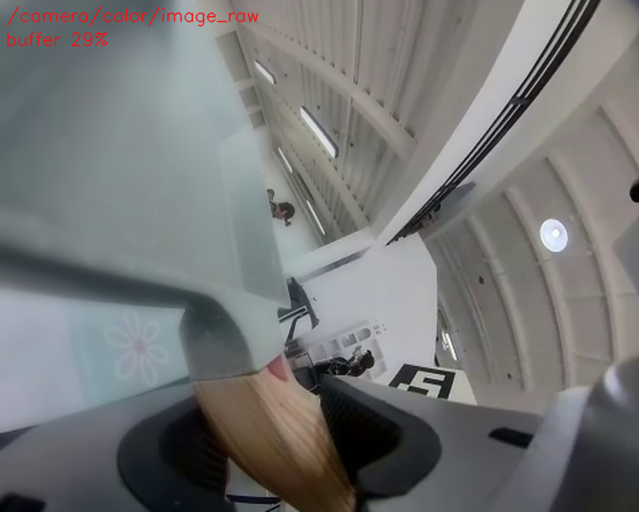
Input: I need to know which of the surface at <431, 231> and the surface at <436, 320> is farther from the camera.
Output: The surface at <431, 231>
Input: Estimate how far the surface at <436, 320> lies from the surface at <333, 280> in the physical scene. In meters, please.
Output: 2.20 meters
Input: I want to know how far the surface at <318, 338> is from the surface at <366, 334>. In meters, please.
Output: 0.85 meters
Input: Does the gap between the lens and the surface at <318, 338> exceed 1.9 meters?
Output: Yes
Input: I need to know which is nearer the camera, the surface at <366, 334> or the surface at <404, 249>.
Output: The surface at <366, 334>
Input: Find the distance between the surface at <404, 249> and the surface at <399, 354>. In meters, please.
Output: 2.00 meters
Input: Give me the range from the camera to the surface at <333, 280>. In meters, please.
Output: 3.75 meters
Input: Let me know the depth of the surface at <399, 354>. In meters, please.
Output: 3.41 meters
